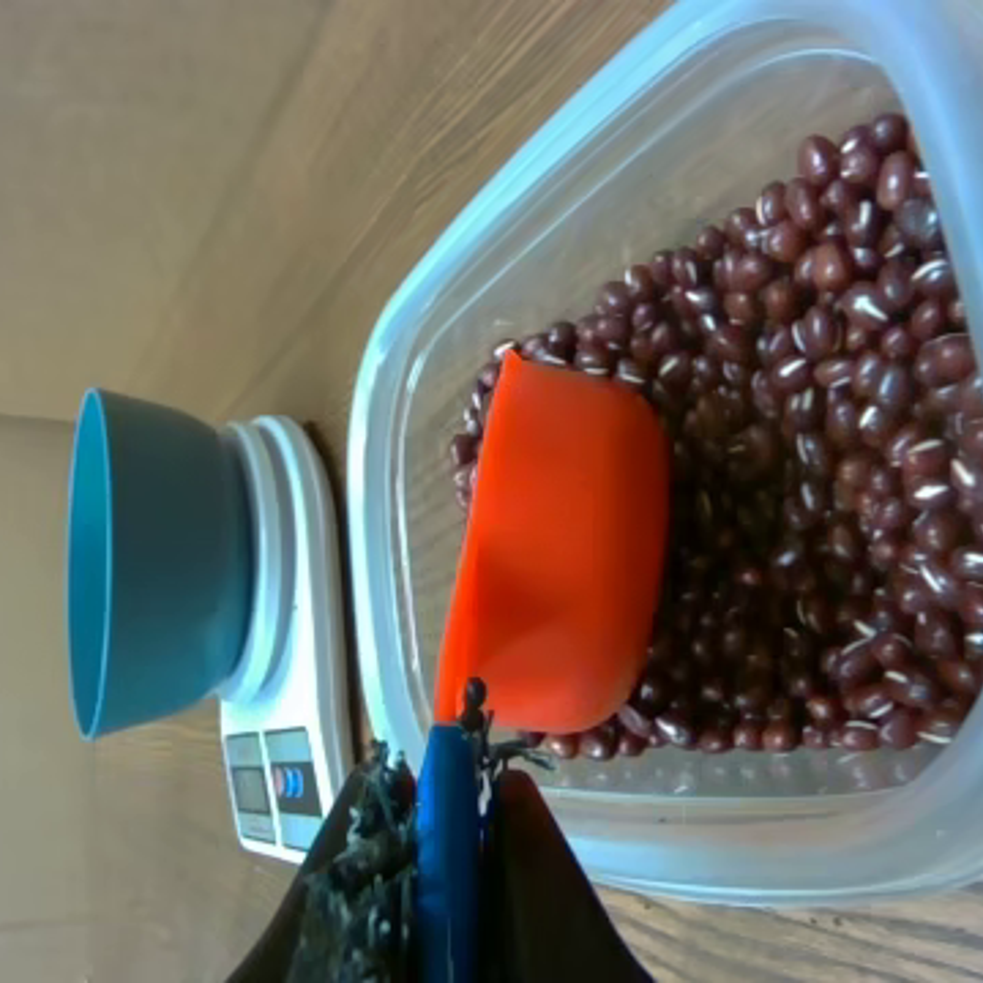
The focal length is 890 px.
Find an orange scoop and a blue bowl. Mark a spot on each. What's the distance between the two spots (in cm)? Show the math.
Orange scoop: pixel (577, 618), depth ≈ 13.2 cm
Blue bowl: pixel (159, 536), depth ≈ 36.5 cm
Difference in the image plane ≈ 14.4 cm
Depth difference = 36.5 - 13.2 = 23.3 cm
Distance = √(difference in the image plane² + depth difference²) = √(14.4² + 23.3²) = 27.4 cm
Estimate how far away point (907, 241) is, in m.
0.123
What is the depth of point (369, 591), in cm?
20.3
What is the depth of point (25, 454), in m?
1.141
